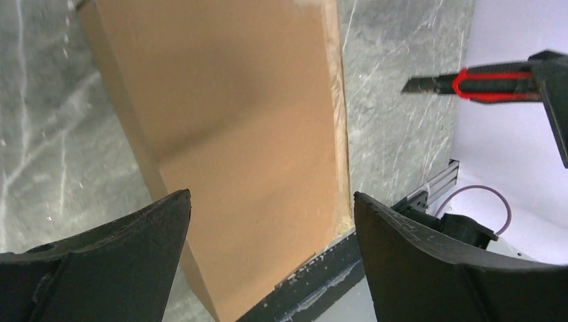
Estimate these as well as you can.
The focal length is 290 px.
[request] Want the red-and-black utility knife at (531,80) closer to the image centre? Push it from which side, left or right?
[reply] right
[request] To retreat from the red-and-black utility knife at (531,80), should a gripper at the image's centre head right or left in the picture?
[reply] left
